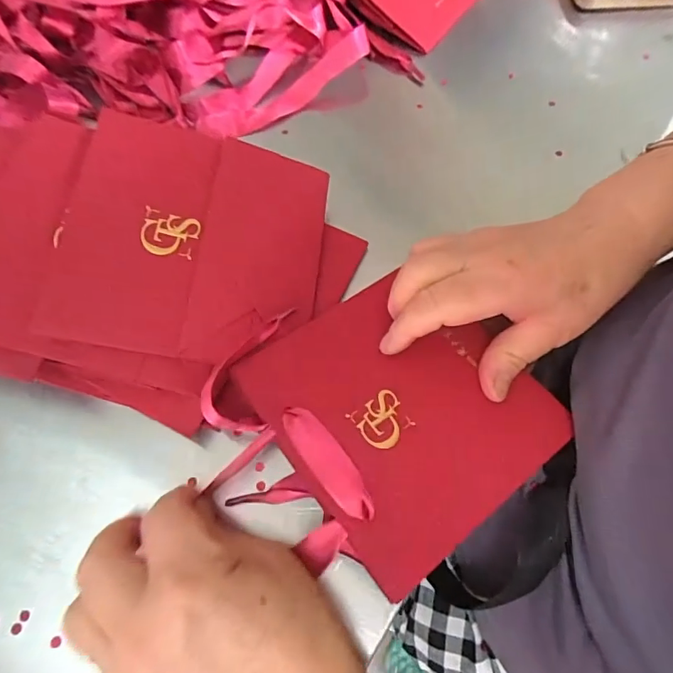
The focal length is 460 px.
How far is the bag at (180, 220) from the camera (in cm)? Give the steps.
Endpoints: (63, 228), (316, 286)
Actual span ≈ 15.0 cm
Apparent span = √((316 - 63)² + (286 - 228)²) = 260 px
Depth = focal length × actual span / apparent span = 460 × 15.0 / 260 = 26.5 cm
